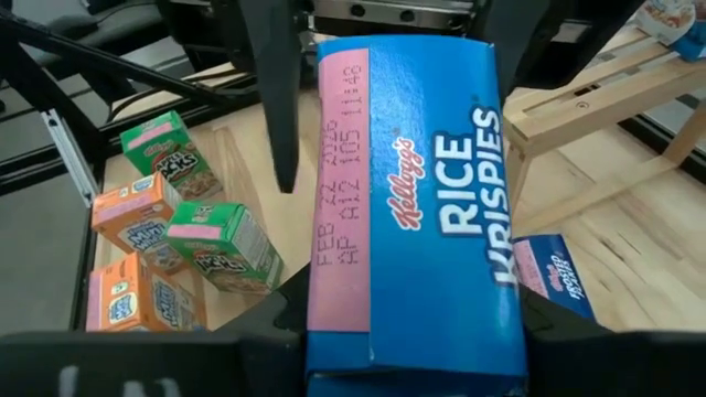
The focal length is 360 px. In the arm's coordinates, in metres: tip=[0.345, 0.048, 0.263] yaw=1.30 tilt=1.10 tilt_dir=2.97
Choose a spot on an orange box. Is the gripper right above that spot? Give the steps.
Orange box: pixel (138, 299)
Where the gripper would land: (392, 261)
Gap right in the image ≈ -0.216 m
Gap up in the image ≈ 0.072 m (measured in the arm's xy plane; from this camera angle, the point appears below the landing spot)
Image right, in the arm's axes = (cos(yaw), sin(yaw)) = (cos(1.30), sin(1.30)) = (0.267, 0.964)
Image up, in the arm's axes = (-sin(yaw), cos(yaw)) = (-0.964, 0.267)
Move = gap right * image right + gap up * image up = -0.216 * (0.267, 0.964) + 0.072 * (-0.964, 0.267) = (-0.127, -0.189) m
New position = tip + move = (0.345, 0.048) + (-0.127, -0.189) = (0.218, -0.141) m
Distance to move = sqrt((-0.127)^2 + (-0.189)^2) = 0.228 m
Lined up (within 0.02 m)? 0.228 >= 0.02, so no
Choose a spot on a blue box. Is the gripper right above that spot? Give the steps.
Blue box: pixel (415, 325)
Where the gripper would land: (392, 261)
Gap right in the image ≈ 0.006 m
Gap up in the image ≈ -0.034 m
Image right, in the arm's axes = (cos(yaw), sin(yaw)) = (cos(1.30), sin(1.30)) = (0.267, 0.964)
Image up, in the arm's axes = (-sin(yaw), cos(yaw)) = (-0.964, 0.267)
Move = gap right * image right + gap up * image up = 0.006 * (0.267, 0.964) + (-0.034) * (-0.964, 0.267) = (0.034, -0.003) m
New position = tip + move = (0.345, 0.048) + (0.034, -0.003) = (0.379, 0.045) m
Distance to move = sqrt(0.034^2 + (-0.003)^2) = 0.034 m
Lined up (within 0.02 m)? 0.034 >= 0.02, so no
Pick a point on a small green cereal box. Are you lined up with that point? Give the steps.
Small green cereal box: pixel (216, 236)
Where the gripper would land: (392, 261)
Gap right in the image ≈ -0.162 m
Gap up in the image ≈ 0.126 m
Image right, in the arm's axes = (cos(yaw), sin(yaw)) = (cos(1.30), sin(1.30)) = (0.267, 0.964)
Image up, in the arm's axes = (-sin(yaw), cos(yaw)) = (-0.964, 0.267)
Move = gap right * image right + gap up * image up = -0.162 * (0.267, 0.964) + 0.126 * (-0.964, 0.267) = (-0.165, -0.123) m
New position = tip + move = (0.345, 0.048) + (-0.165, -0.123) = (0.180, -0.075) m
Distance to move = sqrt((-0.165)^2 + (-0.123)^2) = 0.206 m
Lined up (within 0.02 m)? 0.206 >= 0.02, so no
